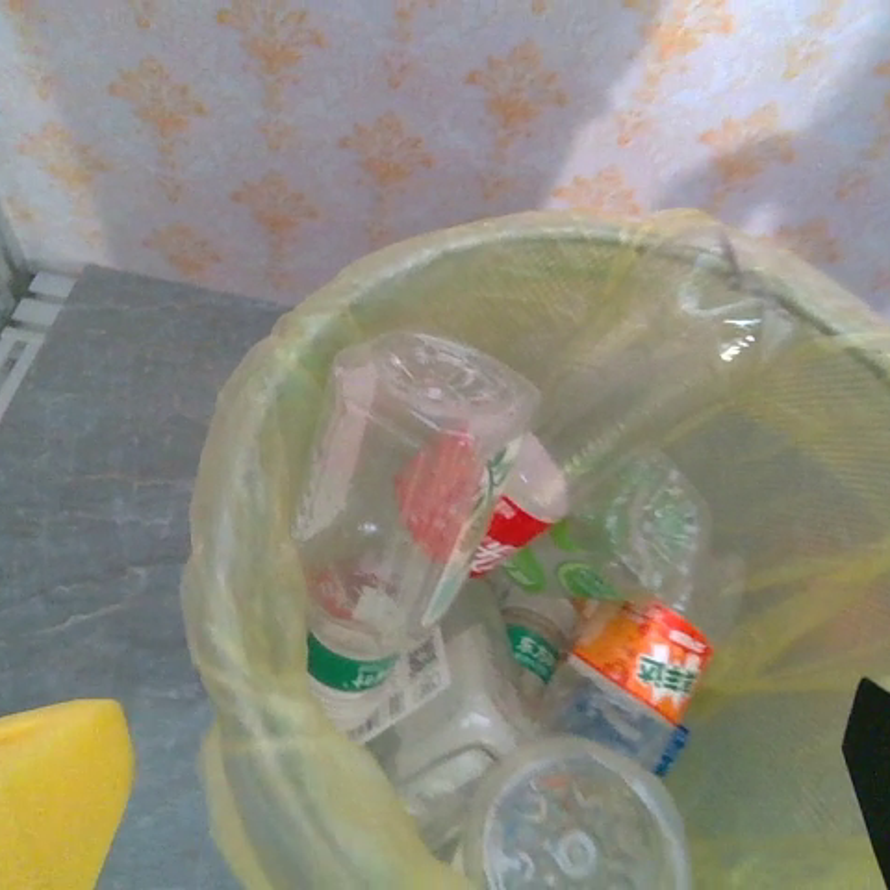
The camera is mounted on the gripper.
Between the orange label located at (636, 659) and the image centre, which has the larger pixel x-coordinate, the object or the centre?
the object

Gripper shoves the orange label located at (636, 659) sideways, camera view: which way does it go, right or left?
right

Moving sideways, through which edge could the thin yellow-green bag located at (262, 445) leave the frame only after the longer trip: left or right?
right

